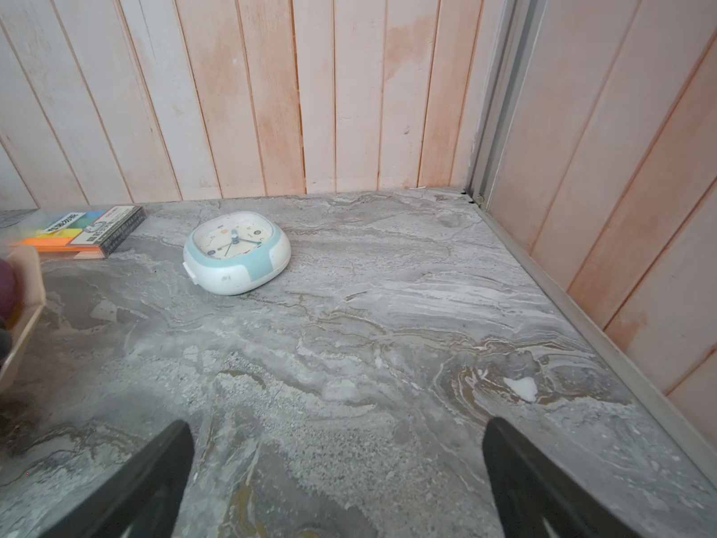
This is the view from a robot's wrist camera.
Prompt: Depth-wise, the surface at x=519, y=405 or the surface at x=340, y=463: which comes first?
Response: Comparing how far the surface at x=519, y=405 and the surface at x=340, y=463 are from the camera, the nearer is the surface at x=340, y=463.

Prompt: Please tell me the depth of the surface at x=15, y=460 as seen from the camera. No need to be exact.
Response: The camera depth at the surface at x=15, y=460 is 0.17 m.

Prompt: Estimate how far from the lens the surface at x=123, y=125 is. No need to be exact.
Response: From the viewpoint of this photo, the surface at x=123, y=125 is 0.40 m away.

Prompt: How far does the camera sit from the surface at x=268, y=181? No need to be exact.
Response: The surface at x=268, y=181 has a depth from the camera of 0.47 m.

